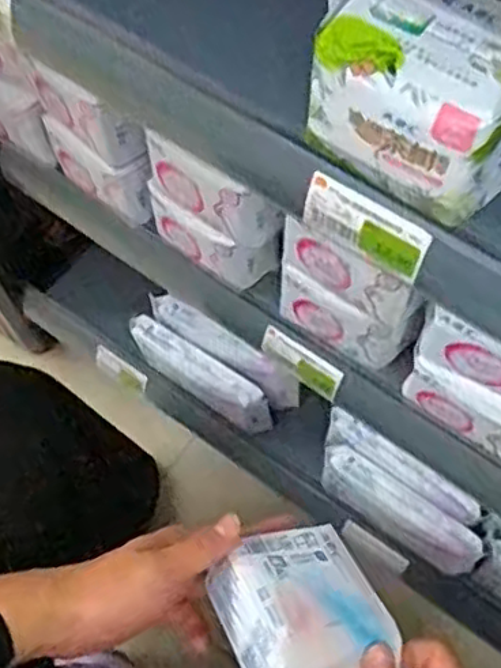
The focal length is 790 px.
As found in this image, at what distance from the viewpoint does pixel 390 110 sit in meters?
0.39

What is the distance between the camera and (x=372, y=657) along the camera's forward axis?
45.4cm

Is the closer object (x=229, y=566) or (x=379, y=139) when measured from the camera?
(x=379, y=139)

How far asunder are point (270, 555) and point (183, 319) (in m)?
0.43

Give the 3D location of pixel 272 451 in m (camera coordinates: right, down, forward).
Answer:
(0.027, 0.140, 0.941)

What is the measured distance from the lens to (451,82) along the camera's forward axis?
0.38 metres

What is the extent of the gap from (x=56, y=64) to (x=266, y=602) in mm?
406

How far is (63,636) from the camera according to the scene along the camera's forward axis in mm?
461

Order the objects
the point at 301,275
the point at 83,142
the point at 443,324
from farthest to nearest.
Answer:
the point at 83,142
the point at 301,275
the point at 443,324

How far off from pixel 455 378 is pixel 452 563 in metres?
0.32

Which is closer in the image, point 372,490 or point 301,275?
point 301,275

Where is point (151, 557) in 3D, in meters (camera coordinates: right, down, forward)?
(-0.059, 0.133, 0.470)

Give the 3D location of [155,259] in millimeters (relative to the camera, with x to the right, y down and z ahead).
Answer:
(-101, -80, 842)

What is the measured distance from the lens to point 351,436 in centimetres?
81.1

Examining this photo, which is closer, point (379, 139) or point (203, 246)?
point (379, 139)

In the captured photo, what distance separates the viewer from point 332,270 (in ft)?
1.90

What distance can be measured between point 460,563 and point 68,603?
0.48m

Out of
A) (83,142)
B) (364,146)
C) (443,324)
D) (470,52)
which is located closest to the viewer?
(470,52)

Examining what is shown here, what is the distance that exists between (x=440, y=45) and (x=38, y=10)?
283 millimetres

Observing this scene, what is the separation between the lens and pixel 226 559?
48.4cm

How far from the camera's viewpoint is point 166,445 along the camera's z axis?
1120 mm

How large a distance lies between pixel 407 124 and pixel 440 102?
2.3 centimetres

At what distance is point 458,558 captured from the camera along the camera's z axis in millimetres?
789
